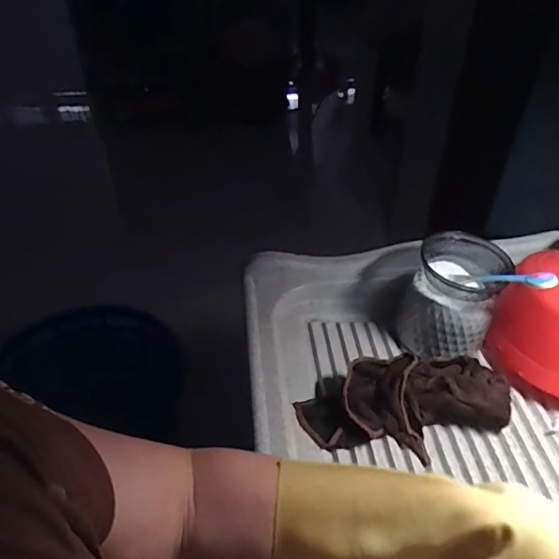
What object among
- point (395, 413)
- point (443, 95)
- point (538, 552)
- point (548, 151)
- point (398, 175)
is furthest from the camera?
point (398, 175)

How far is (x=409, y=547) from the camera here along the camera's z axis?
1.093 feet

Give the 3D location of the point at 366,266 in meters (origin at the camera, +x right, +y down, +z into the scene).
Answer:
(0.111, -0.017, 0.643)

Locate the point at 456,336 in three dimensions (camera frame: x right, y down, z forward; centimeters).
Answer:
(19.6, 6.4, 55.9)

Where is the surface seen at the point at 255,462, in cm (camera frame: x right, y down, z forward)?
(-1.8, 13.4, 36.8)

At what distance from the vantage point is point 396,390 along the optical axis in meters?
0.511

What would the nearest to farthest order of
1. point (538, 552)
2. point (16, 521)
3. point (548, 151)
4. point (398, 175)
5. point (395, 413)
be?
point (16, 521) < point (538, 552) < point (395, 413) < point (548, 151) < point (398, 175)

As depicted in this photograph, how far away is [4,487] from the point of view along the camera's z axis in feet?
0.702

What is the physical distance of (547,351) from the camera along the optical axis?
0.529m

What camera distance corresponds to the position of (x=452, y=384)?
51.5 cm

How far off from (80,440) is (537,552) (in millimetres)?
288

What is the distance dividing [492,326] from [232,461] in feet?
1.224

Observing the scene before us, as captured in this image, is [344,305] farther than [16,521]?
Yes

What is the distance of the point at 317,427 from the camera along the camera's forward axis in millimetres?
510

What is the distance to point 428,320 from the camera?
0.562 metres

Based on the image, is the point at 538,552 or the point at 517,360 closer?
the point at 538,552

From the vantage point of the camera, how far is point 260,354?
0.555 meters

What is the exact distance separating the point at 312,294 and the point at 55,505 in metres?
0.443

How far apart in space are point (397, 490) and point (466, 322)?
0.845ft

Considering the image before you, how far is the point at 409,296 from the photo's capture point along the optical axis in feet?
1.930

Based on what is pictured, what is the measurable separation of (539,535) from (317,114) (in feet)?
8.310

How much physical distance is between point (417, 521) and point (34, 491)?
0.789 feet

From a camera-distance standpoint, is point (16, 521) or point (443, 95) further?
point (443, 95)
